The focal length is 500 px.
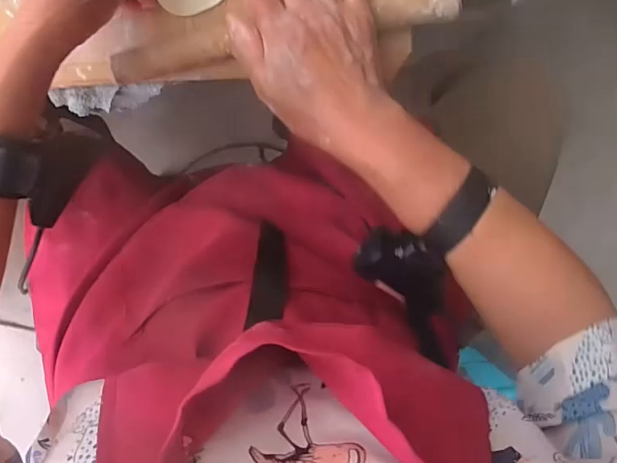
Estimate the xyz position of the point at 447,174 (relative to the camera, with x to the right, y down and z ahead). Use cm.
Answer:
(8.8, -3.5, 30.1)

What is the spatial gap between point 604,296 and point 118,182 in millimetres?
442

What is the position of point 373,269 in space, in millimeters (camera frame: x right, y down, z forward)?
(44, 25, 334)

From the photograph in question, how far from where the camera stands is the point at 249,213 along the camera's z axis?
1.482 feet

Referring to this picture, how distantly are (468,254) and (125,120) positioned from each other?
713 millimetres

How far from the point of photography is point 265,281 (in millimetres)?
356

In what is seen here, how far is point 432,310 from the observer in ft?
1.21

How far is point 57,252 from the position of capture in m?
0.40

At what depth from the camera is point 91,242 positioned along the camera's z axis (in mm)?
421

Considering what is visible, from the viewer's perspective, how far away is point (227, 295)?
33.8cm

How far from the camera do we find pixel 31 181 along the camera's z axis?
0.778 ft

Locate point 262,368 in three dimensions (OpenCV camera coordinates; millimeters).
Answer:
(-22, 71, 249)

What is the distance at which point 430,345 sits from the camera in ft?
1.27

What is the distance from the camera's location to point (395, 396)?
0.737ft
